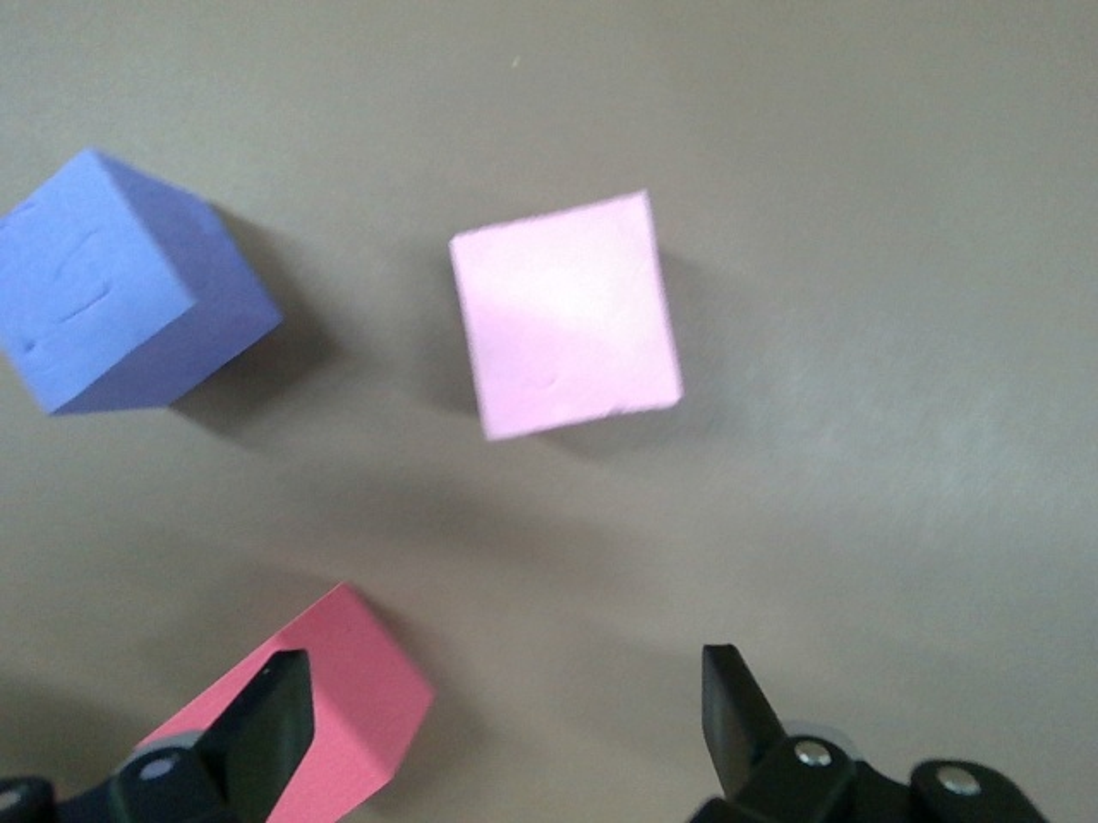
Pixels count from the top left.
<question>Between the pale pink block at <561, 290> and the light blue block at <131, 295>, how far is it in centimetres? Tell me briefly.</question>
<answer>13.0 centimeters or so.</answer>
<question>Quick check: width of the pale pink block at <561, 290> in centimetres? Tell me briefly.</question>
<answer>I'd say 5.8 centimeters.</answer>
